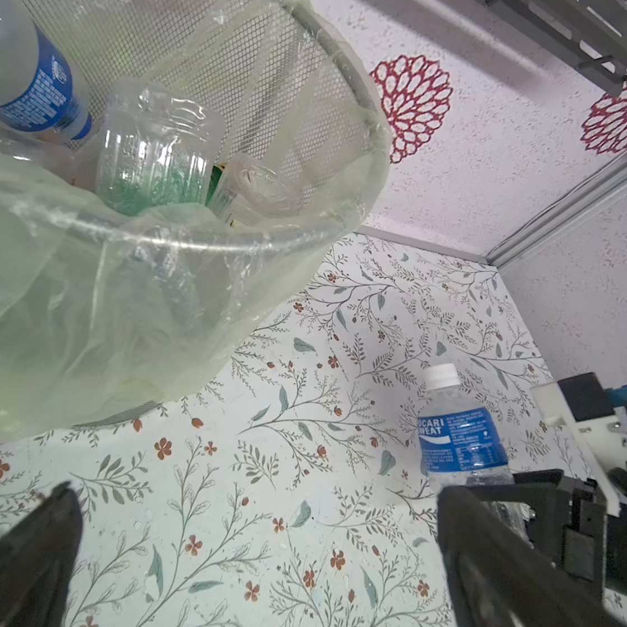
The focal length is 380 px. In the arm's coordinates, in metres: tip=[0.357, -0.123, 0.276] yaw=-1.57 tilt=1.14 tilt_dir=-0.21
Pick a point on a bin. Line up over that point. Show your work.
Bin: at (165, 246)
Where the gripper would land: (129, 559)
Gap right in the picture ≈ -0.038 m (measured parallel to the ground, though from here the point appears right of the landing spot)
Gap up in the picture ≈ 0.063 m
Picture right, in the arm's axes = (cos(yaw), sin(yaw)) = (cos(-1.57), sin(-1.57)) = (0.001, -1.000)
Picture up, in the arm's axes = (-sin(yaw), cos(yaw)) = (1.000, 0.001)
Move = gap right × picture right + gap up × picture up = -0.038 × (0.001, -1.000) + 0.063 × (1.000, 0.001) = (0.063, 0.038) m
Target = tip + move = (0.357, -0.123) + (0.063, 0.038) = (0.420, -0.085) m
Length of the move = √(0.063² + 0.038²) = 0.074 m
Lined up before the move (within 0.02 m)? 0.074 ≥ 0.02, so no
